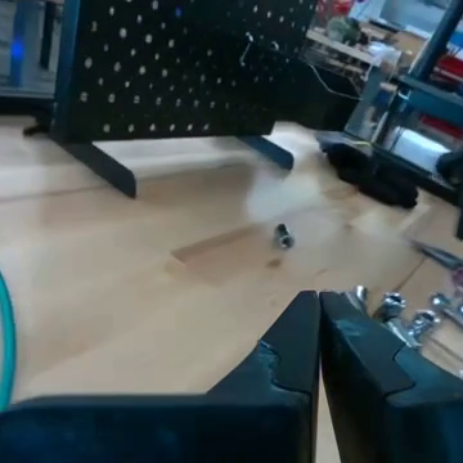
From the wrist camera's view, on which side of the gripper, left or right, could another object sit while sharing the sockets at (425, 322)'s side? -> right
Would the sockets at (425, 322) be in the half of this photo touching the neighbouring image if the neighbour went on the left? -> no
